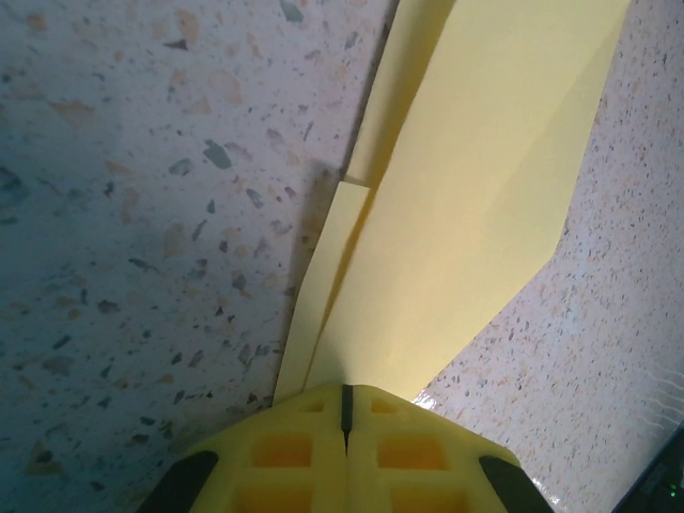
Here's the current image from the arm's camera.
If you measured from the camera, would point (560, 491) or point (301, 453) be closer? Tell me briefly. Between point (560, 491) and point (301, 453), the lens is nearest to point (301, 453).
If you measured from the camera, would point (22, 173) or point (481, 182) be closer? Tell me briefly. Between point (22, 173) and point (481, 182), the lens is nearest to point (22, 173).
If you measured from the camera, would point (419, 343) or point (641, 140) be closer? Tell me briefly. Between point (419, 343) and point (641, 140), the lens is nearest to point (419, 343).
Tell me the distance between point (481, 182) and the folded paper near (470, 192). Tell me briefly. The distance from point (481, 182) to the folded paper near (470, 192) is 0.5 centimetres.
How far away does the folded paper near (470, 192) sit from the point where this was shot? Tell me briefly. Measured from the camera, the folded paper near (470, 192) is 10.4 centimetres away.
